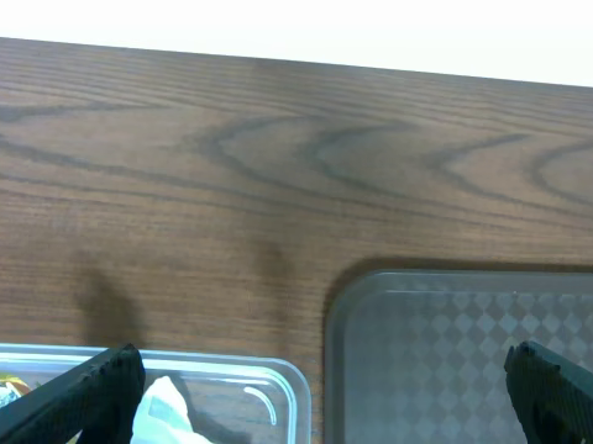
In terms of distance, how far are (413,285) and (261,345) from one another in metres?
0.123

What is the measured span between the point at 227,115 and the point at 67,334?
215 mm

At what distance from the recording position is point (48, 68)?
1.258 feet

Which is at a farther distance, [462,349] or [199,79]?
[199,79]

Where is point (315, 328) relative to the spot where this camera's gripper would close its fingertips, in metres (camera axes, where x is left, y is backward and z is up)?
(-0.008, -0.201, -0.045)

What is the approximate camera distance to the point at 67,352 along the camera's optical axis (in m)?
0.290

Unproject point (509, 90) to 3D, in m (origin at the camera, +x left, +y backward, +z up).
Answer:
(-0.212, -0.381, 0.131)

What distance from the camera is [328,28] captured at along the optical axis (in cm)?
35.1

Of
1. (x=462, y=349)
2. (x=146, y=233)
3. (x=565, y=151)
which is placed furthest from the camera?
(x=565, y=151)

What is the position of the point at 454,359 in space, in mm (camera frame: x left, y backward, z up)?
(-116, -285, -101)

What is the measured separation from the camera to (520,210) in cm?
33.3

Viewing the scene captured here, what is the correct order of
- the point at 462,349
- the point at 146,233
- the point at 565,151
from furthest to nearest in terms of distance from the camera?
the point at 565,151 → the point at 146,233 → the point at 462,349

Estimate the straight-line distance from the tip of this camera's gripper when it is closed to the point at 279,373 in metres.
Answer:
0.203

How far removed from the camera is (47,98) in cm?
37.1

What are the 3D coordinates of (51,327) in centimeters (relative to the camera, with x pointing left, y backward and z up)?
(17.3, -29.7, -7.5)

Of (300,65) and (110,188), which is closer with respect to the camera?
(110,188)

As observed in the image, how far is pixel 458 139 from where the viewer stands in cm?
35.9

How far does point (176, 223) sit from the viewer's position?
32.7 centimetres

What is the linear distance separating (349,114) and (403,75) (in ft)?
0.241

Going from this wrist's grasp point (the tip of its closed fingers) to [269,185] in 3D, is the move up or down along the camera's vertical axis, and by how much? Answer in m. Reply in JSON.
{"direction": "up", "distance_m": 0.064}

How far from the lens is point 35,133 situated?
35.7cm

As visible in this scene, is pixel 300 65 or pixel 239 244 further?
pixel 300 65

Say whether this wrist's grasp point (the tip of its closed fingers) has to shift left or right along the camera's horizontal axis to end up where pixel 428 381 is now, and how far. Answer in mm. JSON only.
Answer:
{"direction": "right", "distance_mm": 88}

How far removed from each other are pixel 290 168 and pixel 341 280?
0.106 metres

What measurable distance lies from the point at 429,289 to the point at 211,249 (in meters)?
0.171

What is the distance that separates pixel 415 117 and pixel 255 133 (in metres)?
0.149

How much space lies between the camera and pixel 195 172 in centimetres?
34.4
